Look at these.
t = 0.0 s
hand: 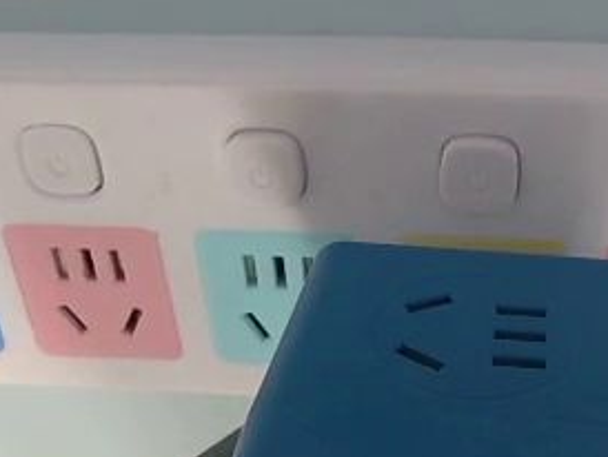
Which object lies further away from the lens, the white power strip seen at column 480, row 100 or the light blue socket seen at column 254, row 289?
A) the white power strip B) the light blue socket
B
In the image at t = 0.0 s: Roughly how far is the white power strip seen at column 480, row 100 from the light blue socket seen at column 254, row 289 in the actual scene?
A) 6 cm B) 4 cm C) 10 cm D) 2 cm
A
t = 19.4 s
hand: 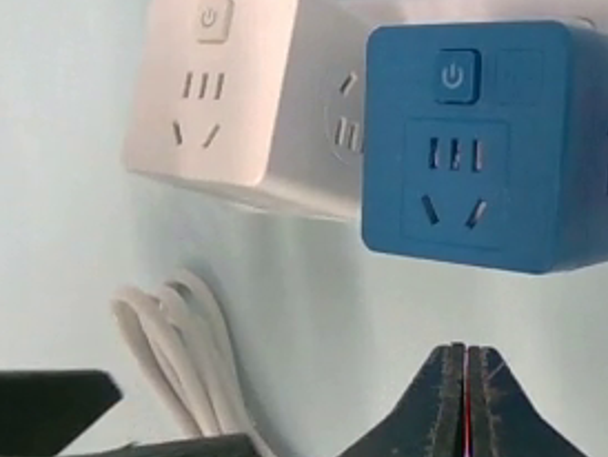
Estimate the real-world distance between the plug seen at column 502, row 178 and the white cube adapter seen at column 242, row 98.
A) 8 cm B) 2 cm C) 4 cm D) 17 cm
A
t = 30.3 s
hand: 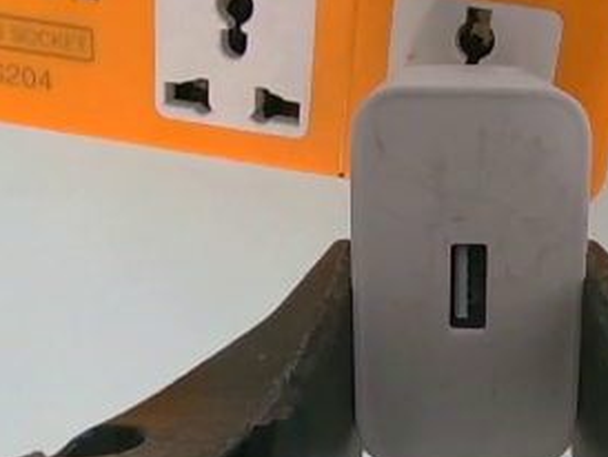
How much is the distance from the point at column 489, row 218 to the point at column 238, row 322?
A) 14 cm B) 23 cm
A
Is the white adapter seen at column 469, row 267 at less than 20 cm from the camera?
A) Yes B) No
A
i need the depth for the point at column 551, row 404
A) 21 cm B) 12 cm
B
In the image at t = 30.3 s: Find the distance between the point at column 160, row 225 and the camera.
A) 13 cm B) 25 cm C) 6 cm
B
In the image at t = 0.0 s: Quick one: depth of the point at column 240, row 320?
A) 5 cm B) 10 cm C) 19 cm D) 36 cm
C
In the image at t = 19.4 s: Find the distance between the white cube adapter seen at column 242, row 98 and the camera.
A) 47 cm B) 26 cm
B
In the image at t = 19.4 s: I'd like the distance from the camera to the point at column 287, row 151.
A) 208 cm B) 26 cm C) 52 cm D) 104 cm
B
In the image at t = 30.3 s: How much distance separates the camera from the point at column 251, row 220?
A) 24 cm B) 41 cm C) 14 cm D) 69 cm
A
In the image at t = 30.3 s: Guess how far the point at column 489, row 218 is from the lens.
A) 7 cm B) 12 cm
B
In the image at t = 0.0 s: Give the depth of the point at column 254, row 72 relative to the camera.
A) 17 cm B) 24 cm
A
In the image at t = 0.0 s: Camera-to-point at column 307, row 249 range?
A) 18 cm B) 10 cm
A
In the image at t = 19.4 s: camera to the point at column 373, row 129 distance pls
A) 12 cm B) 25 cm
B
